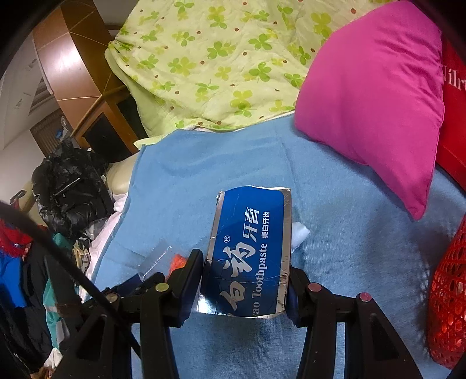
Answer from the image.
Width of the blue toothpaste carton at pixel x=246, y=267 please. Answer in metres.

0.05 metres

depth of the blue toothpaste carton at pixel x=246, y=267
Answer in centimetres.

10 centimetres

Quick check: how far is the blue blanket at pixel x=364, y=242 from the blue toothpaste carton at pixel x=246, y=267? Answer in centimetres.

16 centimetres

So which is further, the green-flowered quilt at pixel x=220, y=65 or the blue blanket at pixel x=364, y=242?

the green-flowered quilt

